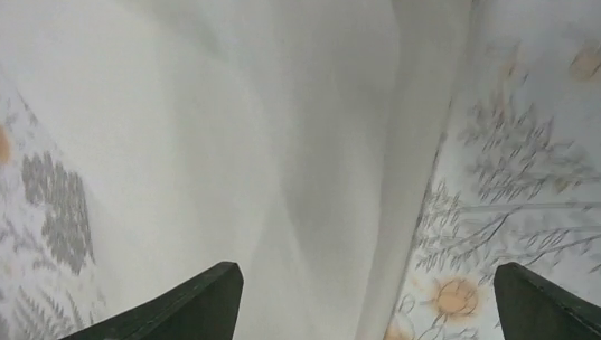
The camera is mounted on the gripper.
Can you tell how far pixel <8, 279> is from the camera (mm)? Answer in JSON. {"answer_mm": 444}
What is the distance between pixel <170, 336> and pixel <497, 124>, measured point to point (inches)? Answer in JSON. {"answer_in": 5.3}
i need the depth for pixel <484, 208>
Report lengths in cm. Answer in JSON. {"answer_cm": 18.4}
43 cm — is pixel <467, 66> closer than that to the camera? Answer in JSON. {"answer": true}
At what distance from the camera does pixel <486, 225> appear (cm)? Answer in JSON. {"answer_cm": 18.5}
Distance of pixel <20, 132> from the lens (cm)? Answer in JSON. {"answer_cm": 36.8}
